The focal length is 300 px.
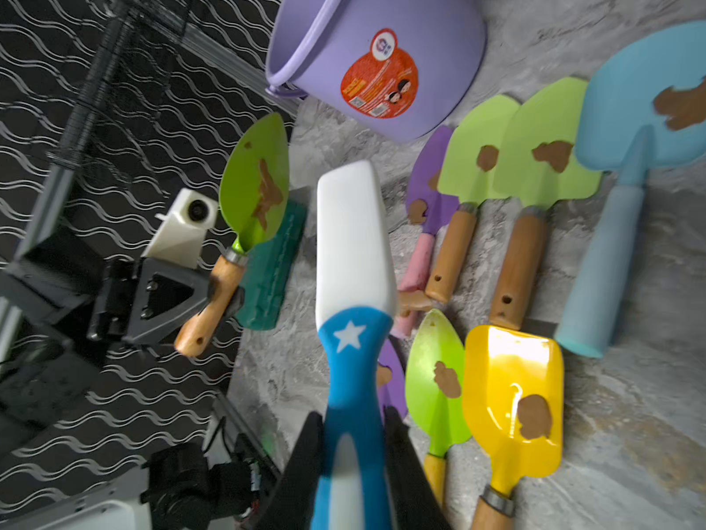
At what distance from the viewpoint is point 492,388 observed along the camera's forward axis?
0.225 m

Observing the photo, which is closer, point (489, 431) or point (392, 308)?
point (392, 308)

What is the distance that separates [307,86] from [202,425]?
0.725m

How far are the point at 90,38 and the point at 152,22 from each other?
119mm

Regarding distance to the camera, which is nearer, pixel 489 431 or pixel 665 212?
pixel 665 212

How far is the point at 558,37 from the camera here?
10.23 inches

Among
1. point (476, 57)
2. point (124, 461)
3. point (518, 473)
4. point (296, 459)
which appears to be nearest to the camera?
point (296, 459)

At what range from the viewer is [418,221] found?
12.90 inches

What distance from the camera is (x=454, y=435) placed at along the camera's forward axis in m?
0.247

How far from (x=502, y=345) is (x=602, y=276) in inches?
2.95

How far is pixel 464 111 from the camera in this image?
325 millimetres

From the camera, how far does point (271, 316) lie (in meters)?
0.549

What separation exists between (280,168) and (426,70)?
174mm

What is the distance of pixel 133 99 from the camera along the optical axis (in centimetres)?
61.3

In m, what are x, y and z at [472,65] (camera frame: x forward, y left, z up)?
(0.311, -0.128, 0.198)

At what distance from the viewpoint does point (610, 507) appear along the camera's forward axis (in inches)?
6.71

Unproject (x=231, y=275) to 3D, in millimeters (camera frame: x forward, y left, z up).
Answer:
(236, 96, -7)

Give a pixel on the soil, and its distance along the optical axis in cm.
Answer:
(270, 193), 24.4 cm
